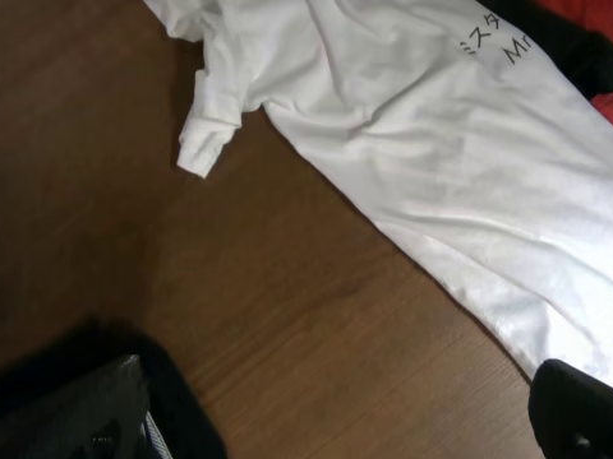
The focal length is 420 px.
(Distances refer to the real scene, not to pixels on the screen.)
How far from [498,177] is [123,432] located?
27.9 cm

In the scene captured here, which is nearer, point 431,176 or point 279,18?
point 431,176

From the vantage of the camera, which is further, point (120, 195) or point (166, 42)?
point (166, 42)

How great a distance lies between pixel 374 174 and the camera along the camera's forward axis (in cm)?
31.0

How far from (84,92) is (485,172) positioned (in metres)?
0.333

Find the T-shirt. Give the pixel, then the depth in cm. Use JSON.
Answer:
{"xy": [482, 166], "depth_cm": 29.2}

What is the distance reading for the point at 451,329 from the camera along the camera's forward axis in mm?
300

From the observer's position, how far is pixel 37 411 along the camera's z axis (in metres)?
0.069

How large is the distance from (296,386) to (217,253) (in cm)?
11.7

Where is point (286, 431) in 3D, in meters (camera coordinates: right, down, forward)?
(-0.013, 0.145, 0.297)

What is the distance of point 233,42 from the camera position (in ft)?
1.040

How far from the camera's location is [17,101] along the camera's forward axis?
36.6 cm

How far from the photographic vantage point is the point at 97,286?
1.081ft

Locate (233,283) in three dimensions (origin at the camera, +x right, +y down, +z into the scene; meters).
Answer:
(-0.055, 0.041, 0.320)

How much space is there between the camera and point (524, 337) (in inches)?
11.18

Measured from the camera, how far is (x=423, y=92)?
0.302 m

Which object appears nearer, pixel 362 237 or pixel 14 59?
pixel 362 237

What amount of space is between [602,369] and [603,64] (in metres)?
0.227
